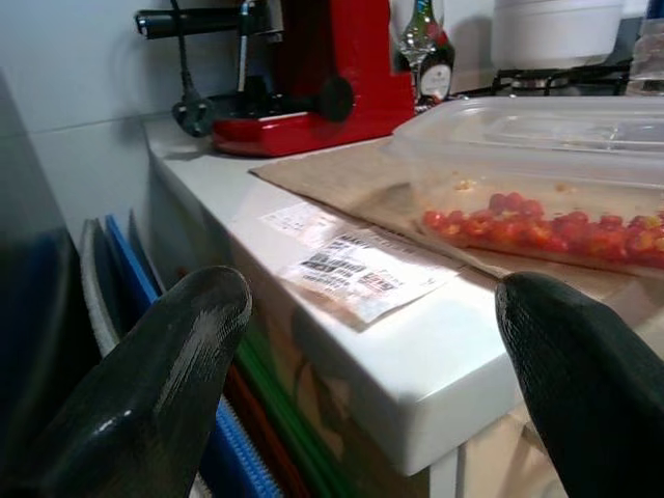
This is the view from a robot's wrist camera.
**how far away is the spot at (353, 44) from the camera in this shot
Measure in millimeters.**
473mm

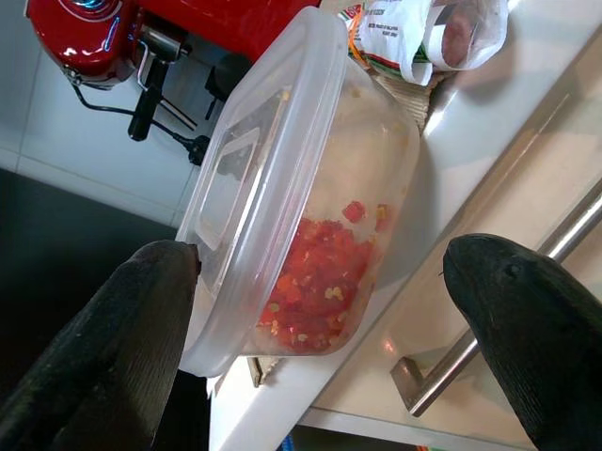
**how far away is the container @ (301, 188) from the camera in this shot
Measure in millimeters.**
101mm

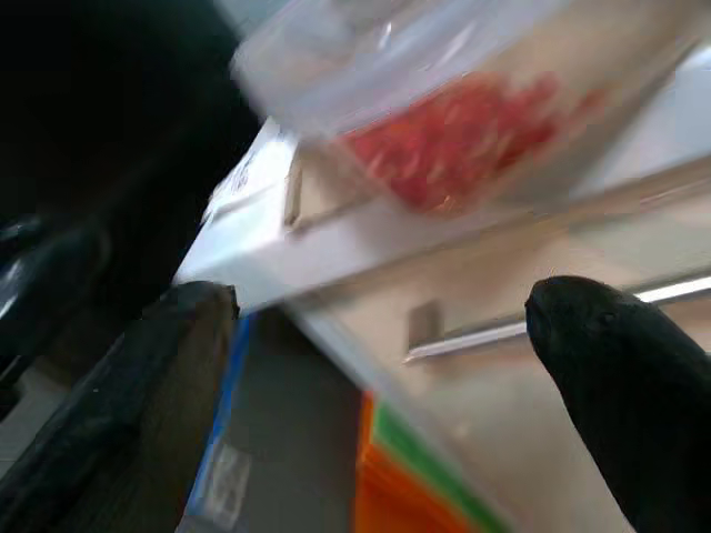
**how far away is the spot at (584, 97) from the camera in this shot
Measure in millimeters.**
137mm

